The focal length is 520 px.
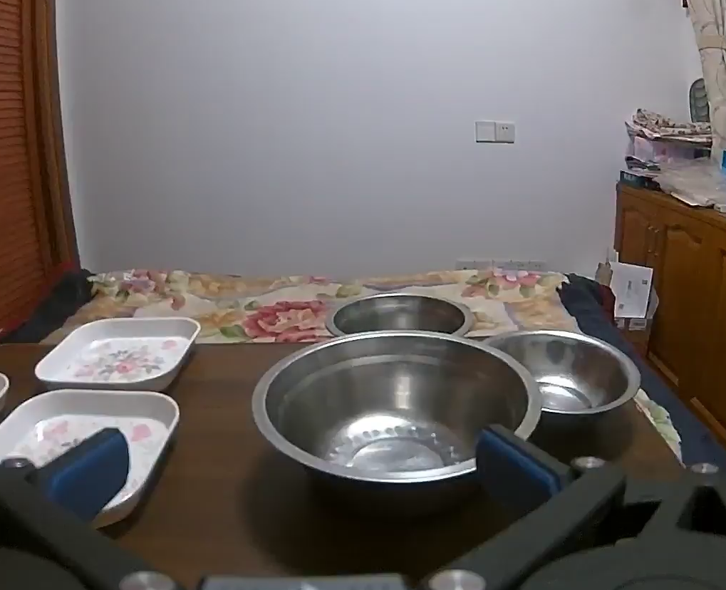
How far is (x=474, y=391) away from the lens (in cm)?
36.6

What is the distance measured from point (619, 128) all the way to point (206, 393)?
2.341 m

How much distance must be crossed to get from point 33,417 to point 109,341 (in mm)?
184

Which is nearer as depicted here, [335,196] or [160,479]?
[160,479]

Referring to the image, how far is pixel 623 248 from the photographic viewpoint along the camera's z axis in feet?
7.273

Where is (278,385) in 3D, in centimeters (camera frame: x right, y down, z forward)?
(-5.6, 6.0, 34.4)

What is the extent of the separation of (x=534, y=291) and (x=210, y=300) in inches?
36.74

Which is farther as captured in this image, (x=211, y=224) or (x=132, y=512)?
(x=211, y=224)

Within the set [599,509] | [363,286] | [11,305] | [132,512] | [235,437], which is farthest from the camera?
[363,286]

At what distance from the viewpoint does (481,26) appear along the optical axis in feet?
6.744

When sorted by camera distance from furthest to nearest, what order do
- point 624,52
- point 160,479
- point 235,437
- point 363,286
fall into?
point 624,52 → point 363,286 → point 235,437 → point 160,479

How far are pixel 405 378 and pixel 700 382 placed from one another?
164.9cm

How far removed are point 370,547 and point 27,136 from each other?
1.459 metres

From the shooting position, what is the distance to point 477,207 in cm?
229.7

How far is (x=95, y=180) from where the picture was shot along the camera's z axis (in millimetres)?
2293

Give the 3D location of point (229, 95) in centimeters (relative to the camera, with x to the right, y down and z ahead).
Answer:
(-57.6, -89.5, 217.0)

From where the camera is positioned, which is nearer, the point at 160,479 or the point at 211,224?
the point at 160,479

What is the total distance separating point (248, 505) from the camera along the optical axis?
0.302m

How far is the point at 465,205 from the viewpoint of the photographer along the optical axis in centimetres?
229.6

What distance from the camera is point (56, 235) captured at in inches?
53.55

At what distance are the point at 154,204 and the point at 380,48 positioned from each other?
49.85 inches

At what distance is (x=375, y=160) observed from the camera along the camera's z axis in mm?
2249

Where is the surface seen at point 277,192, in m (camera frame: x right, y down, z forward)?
(-0.377, -0.462, 2.300)
